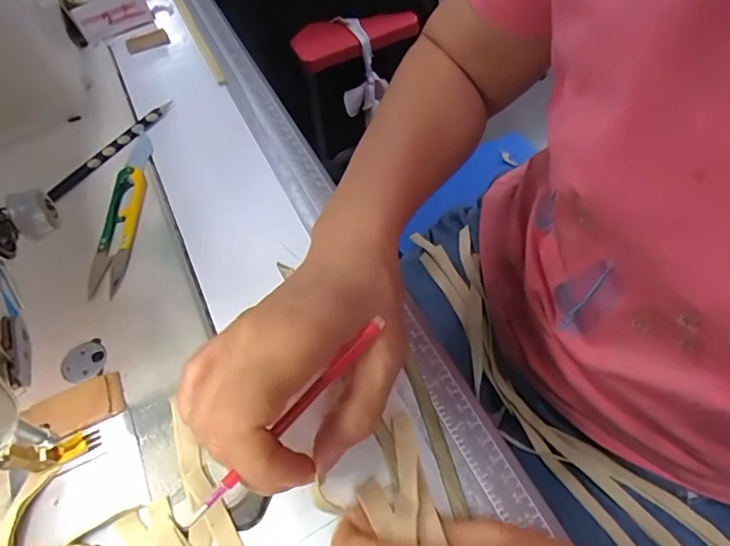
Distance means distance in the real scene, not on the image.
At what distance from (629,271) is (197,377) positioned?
22.4 centimetres

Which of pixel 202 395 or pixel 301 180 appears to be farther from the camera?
pixel 301 180

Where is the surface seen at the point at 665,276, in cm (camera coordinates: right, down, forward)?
(14.5, 0.2, 23.5)

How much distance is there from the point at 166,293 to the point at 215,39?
282 millimetres

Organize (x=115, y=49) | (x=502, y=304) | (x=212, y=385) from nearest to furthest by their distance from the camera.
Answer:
1. (x=212, y=385)
2. (x=502, y=304)
3. (x=115, y=49)

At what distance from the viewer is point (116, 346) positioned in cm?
28.5

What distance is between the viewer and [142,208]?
13.25 inches

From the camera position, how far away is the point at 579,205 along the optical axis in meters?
0.26

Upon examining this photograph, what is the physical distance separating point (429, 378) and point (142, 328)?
17.0 cm

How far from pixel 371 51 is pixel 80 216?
0.74 metres

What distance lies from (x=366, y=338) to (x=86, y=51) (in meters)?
0.42

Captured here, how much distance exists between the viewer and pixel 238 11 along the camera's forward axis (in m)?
0.81

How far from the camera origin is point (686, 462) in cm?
31.1

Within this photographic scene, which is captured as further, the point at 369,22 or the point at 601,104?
the point at 369,22

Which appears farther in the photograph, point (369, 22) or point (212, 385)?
point (369, 22)

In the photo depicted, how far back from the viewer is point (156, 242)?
32.5 cm

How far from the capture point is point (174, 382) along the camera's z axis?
10.74 inches

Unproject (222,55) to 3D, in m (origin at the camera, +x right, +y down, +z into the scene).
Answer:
(-0.130, -0.198, 0.443)

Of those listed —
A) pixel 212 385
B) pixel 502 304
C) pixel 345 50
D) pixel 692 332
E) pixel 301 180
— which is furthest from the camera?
pixel 345 50

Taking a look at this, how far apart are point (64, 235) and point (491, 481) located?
0.32 m

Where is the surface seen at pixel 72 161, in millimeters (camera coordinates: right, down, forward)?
(-254, -97, 423)

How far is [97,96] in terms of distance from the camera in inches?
16.95

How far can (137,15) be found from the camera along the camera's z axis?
0.46 meters
